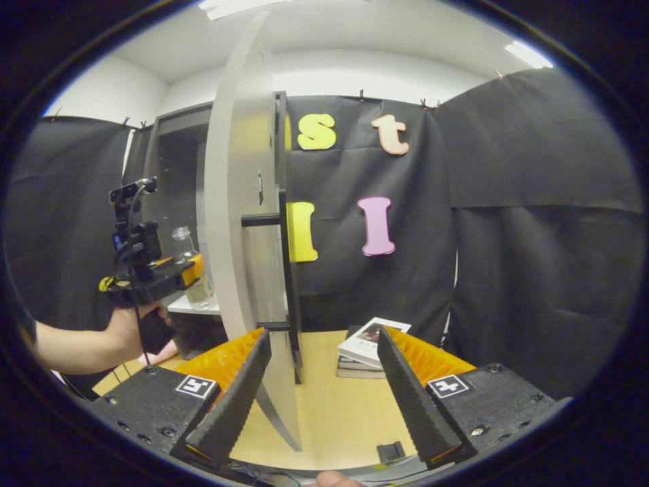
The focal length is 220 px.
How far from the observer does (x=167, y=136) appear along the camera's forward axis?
42.8cm

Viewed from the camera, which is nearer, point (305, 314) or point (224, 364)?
point (224, 364)

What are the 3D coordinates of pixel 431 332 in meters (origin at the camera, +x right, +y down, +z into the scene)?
(0.584, 0.542, 0.976)

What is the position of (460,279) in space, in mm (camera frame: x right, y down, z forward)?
(695, 204, 930)

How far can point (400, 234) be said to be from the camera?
3.134 feet

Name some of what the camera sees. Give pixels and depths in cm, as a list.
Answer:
- table (334, 405): 44.0 cm

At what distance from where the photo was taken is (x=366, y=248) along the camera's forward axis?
91.6 centimetres

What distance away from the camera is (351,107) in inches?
39.05

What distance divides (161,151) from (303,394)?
91.1 centimetres

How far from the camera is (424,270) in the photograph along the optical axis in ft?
3.13

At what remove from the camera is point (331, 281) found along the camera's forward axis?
901mm

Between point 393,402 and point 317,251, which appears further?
point 317,251

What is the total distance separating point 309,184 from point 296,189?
0.220 ft

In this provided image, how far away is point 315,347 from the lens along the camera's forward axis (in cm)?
72.6

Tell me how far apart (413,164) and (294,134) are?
624 mm

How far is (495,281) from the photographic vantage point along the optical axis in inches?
28.25

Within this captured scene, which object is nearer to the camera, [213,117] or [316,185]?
[213,117]

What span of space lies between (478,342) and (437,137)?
1.25 m
